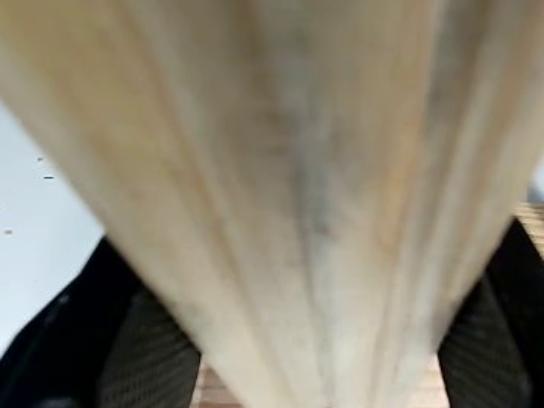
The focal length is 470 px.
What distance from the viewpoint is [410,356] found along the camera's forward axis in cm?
7.5

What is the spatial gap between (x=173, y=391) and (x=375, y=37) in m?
0.060

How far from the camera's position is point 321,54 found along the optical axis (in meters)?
0.043

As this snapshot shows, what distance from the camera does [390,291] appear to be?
0.205 ft

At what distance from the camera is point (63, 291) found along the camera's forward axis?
6.8 cm

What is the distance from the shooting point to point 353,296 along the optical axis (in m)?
0.063

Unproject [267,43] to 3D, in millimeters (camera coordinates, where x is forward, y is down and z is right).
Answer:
(42, -15, 0)

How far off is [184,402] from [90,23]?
60mm

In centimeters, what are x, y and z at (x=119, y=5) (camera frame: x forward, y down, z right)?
(4.1, -1.7, -1.3)

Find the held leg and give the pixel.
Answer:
[310,79]

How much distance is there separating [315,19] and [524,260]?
4.5 cm

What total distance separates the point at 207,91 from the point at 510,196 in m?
0.039

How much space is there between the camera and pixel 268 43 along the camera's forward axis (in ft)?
0.139

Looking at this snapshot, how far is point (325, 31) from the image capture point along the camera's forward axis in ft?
0.135

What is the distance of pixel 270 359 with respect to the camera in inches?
2.91
